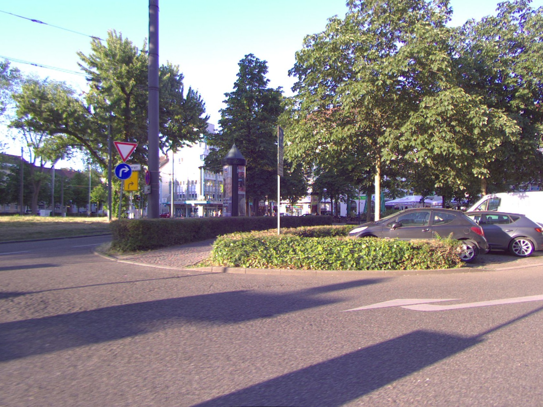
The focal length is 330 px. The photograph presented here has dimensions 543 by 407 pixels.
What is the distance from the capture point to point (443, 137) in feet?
36.3

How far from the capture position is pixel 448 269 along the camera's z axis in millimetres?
7961

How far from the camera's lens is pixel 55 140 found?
3433 cm

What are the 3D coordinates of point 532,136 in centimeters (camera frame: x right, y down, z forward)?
(1095, -271, 1418)

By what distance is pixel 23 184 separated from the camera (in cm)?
6846

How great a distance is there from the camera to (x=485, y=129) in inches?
444

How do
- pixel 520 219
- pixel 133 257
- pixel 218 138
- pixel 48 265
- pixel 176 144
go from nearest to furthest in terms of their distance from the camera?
pixel 48 265
pixel 133 257
pixel 520 219
pixel 218 138
pixel 176 144

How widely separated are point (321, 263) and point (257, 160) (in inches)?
811

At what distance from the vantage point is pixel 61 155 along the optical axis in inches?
1413

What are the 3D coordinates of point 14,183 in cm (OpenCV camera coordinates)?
(-5210, -378, 6686)

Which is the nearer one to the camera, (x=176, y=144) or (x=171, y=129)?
(x=171, y=129)

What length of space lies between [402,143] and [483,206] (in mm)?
5271

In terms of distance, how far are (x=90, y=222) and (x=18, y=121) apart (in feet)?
42.6

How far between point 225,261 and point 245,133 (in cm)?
1658

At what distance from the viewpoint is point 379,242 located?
8.12 metres

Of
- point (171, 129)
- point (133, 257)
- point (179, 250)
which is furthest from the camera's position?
point (171, 129)

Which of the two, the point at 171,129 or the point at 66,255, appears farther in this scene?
the point at 171,129

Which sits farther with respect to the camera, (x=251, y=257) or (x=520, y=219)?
(x=520, y=219)

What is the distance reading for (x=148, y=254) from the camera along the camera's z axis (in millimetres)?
9546

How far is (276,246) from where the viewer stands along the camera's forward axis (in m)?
8.32

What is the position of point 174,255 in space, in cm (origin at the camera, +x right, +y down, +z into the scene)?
(-269, 139, 918)

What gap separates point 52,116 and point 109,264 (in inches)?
1216

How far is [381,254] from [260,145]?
15808 mm
